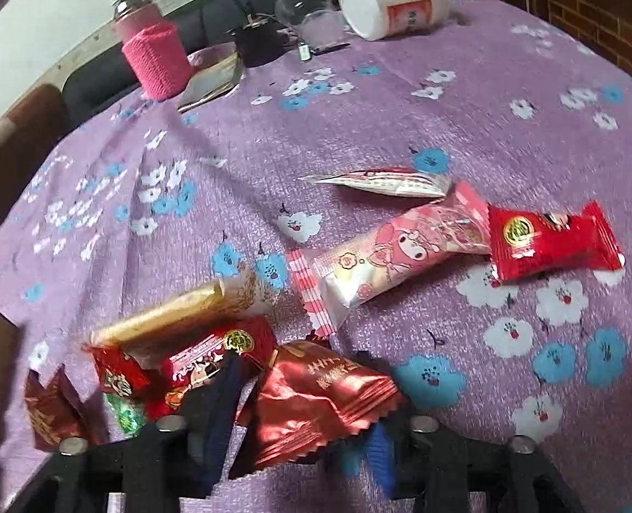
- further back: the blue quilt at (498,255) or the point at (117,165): blue quilt not found
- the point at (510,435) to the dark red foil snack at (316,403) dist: 74 millimeters
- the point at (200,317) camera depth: 127 millimeters
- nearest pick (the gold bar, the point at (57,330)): the gold bar
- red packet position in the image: (546,244)
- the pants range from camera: can't see any pants
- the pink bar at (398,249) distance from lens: 129 millimeters
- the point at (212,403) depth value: 82 millimeters
